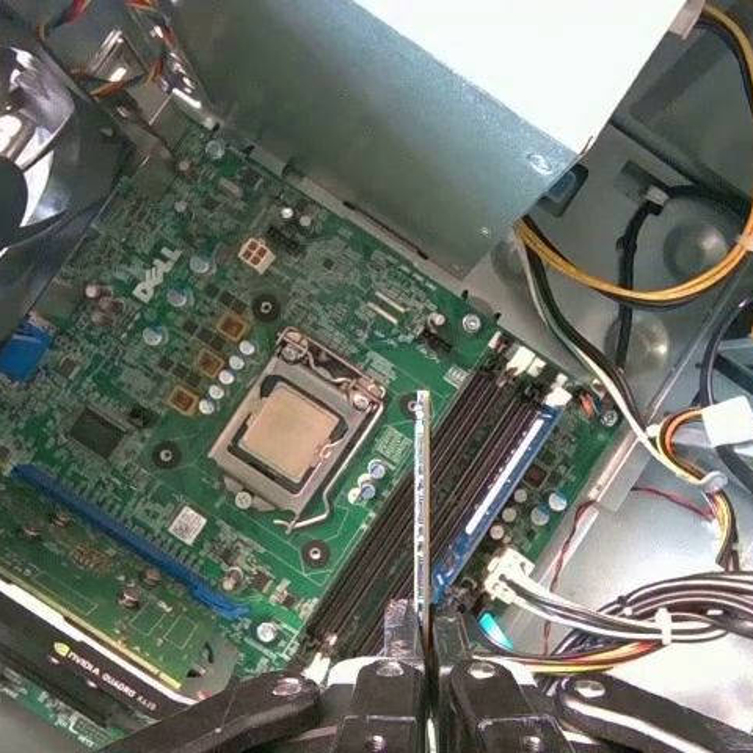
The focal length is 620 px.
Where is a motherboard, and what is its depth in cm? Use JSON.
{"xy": [165, 487], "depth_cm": 26.1}
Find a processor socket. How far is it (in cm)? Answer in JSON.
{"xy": [305, 416], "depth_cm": 26.0}
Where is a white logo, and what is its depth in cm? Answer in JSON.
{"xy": [145, 289], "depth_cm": 26.1}
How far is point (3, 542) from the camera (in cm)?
20.1
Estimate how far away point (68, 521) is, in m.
0.235
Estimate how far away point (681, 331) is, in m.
0.283
